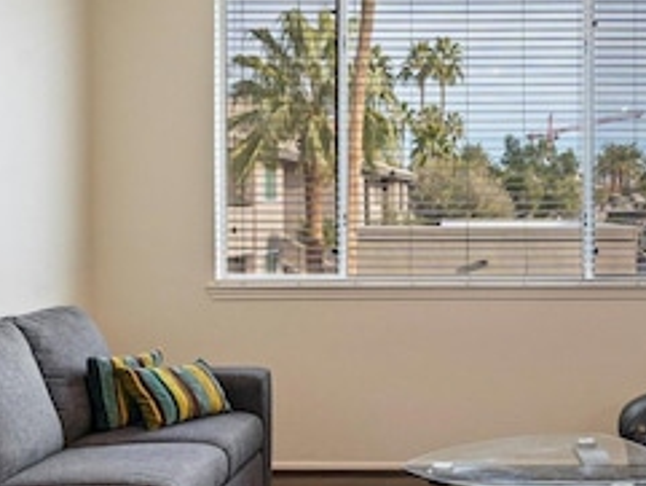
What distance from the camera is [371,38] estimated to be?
16.2 ft

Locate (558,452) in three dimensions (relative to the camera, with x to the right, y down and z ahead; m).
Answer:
(0.84, 0.74, 3.37)

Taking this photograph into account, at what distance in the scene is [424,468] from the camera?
3.28 meters

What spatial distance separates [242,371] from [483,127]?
1690 mm

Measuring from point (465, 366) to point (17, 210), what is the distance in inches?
85.0

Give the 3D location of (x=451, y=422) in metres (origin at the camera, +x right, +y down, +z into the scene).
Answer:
(0.65, 0.90, 4.84)

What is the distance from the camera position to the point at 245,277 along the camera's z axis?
199 inches

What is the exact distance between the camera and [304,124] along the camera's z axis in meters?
5.02

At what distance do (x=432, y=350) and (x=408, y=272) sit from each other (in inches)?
16.1

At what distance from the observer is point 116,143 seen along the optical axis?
5150 millimetres

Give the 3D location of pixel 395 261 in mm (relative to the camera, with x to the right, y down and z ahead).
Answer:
(377, 94, 4924)

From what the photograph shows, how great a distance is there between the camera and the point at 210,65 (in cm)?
506

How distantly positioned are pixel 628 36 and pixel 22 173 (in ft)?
9.56

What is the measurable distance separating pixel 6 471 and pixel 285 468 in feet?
6.15

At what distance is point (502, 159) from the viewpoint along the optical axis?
4843 millimetres

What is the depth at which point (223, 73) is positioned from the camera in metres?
5.09

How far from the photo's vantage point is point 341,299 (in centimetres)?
493

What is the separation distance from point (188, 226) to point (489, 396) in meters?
1.73
